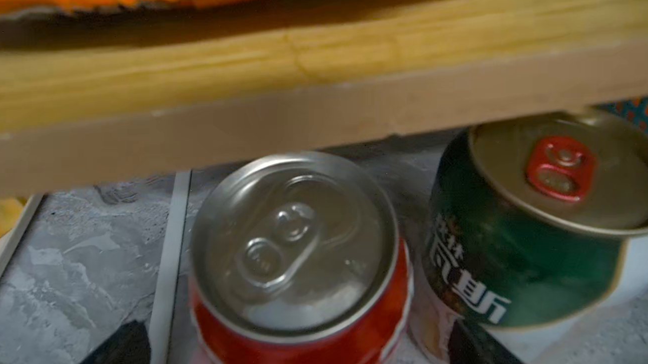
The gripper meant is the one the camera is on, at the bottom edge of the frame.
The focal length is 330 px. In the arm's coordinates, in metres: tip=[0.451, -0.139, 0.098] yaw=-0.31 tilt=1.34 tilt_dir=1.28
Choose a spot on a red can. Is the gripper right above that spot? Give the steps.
Red can: at (292, 243)
Spot straight below the gripper: (298, 343)
Error right in the image ≈ 0.000 m
Error up in the image ≈ 0.012 m
Image right, in the arm's axes = (cos(yaw), sin(yaw)) = (cos(-0.31), sin(-0.31)) = (0.952, -0.305)
Image up, in the arm's axes = (-sin(yaw), cos(yaw)) = (0.305, 0.952)
Move = error right × image right + error up × image up = 0.000 × (0.952, -0.305) + 0.012 × (0.305, 0.952) = (0.004, 0.011) m
Target = tip + move = (0.451, -0.139) + (0.004, 0.011) = (0.455, -0.128) m
Length of the move = √(0.004² + 0.011²) = 0.012 m
Lined up (within 0.02 m)? 0.012 < 0.02, so yes
